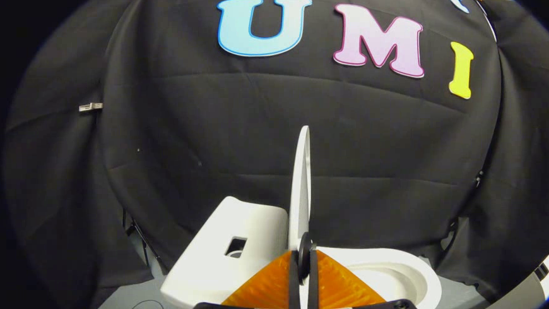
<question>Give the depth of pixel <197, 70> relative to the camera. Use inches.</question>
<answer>In this image, the depth of pixel <197, 70> is roughly 25 in.</answer>
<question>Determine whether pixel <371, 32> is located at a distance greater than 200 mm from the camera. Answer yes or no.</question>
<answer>yes</answer>
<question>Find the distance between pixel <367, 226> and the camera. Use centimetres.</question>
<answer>The z-distance from the camera to pixel <367, 226> is 81 cm.</answer>
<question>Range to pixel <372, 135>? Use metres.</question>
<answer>In camera coordinates, pixel <372, 135> has a depth of 0.69 m.</answer>
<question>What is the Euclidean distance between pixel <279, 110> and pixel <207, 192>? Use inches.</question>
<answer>The straight-line distance between pixel <279, 110> and pixel <207, 192> is 18 in.</answer>
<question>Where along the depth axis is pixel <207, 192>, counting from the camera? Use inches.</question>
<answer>In camera coordinates, pixel <207, 192> has a depth of 31 in.</answer>
